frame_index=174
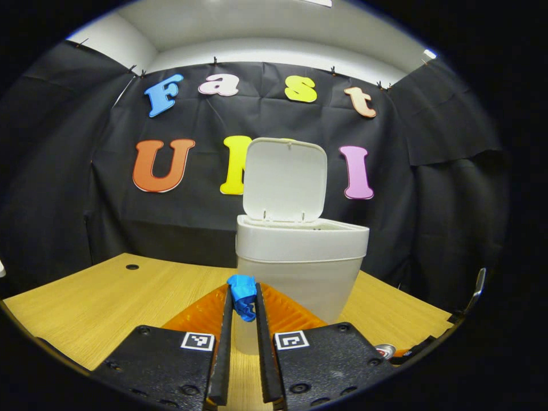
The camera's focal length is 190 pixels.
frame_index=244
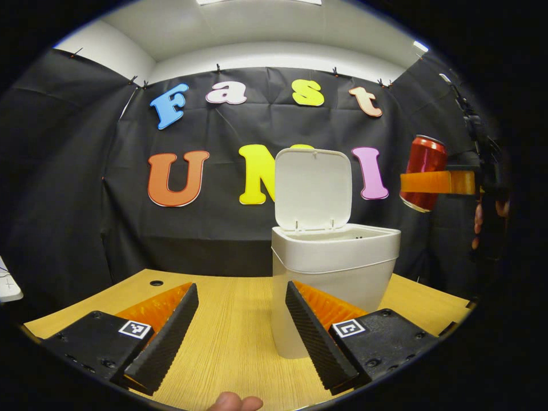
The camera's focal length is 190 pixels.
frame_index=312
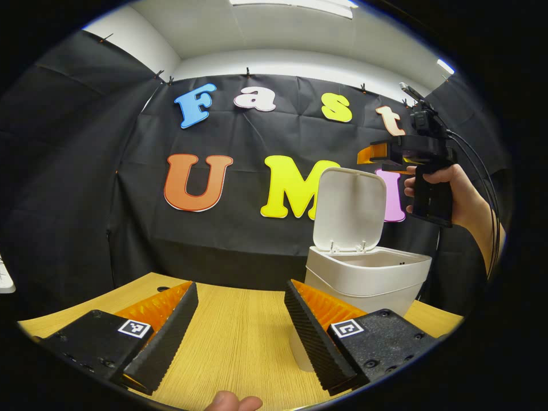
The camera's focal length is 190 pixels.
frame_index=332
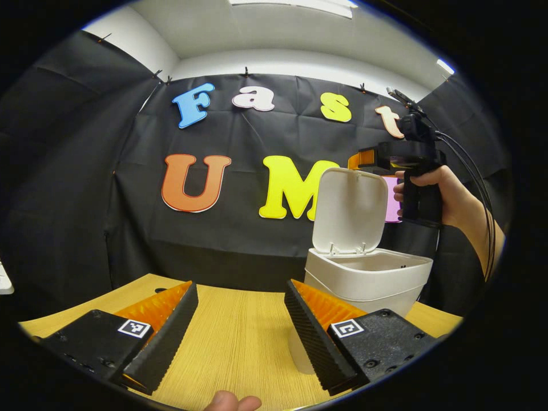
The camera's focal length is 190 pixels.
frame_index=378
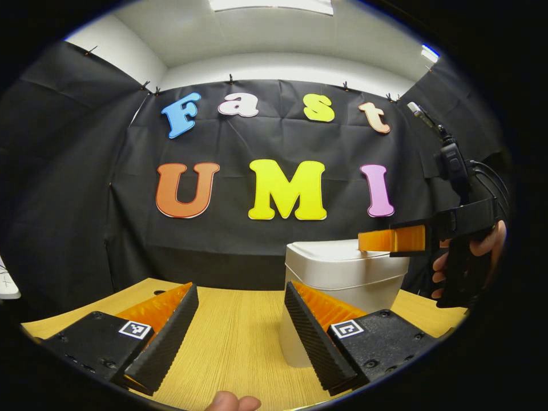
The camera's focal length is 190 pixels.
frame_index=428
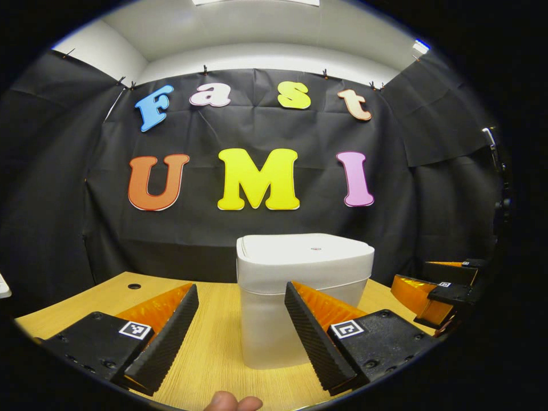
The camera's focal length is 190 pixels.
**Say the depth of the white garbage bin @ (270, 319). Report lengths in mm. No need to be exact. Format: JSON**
{"estimate_mm": 207}

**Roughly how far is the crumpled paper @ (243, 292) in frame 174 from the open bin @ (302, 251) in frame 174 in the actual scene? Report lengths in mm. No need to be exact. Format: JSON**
{"estimate_mm": 96}

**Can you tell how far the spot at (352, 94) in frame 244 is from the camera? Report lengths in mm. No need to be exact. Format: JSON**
{"estimate_mm": 913}

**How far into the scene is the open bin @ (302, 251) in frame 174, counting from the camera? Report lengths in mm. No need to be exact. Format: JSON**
{"estimate_mm": 203}

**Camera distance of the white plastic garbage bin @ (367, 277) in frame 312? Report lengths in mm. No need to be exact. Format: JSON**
{"estimate_mm": 194}

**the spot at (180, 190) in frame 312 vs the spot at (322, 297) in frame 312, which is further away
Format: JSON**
{"estimate": "spot at (180, 190) in frame 312"}

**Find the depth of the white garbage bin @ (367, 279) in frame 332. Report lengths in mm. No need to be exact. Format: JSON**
{"estimate_mm": 191}

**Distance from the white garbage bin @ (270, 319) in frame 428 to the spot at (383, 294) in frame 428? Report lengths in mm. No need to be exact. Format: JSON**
{"estimate_mm": 554}

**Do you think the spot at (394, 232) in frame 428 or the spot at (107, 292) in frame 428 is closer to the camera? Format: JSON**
{"estimate": "spot at (107, 292) in frame 428"}

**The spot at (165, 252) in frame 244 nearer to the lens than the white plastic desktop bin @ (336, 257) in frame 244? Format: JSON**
{"estimate": false}

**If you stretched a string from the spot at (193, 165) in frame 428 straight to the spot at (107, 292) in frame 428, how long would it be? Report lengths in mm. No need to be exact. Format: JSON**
{"estimate_mm": 712}

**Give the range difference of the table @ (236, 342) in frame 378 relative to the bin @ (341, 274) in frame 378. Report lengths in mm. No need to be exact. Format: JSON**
{"estimate_mm": 106}

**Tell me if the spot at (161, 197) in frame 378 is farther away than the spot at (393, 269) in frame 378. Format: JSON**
{"estimate": true}

